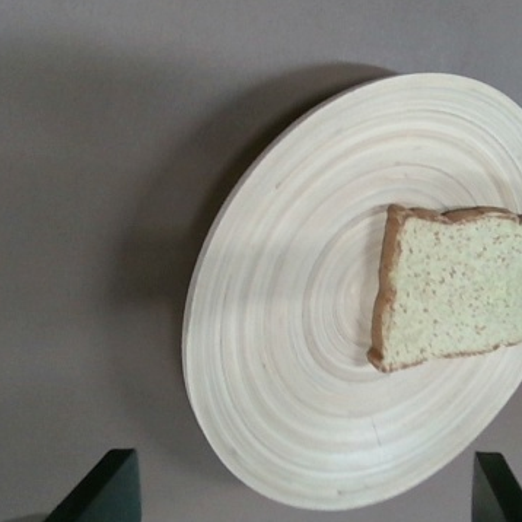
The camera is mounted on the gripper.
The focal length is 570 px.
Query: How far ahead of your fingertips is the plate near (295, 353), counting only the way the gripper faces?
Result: 20 centimeters
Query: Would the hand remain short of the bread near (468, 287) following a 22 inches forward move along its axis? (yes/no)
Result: no
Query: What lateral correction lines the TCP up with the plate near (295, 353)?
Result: 2 centimeters to the left
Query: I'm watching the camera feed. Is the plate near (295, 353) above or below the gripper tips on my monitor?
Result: above
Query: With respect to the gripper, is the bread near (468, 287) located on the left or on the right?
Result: right
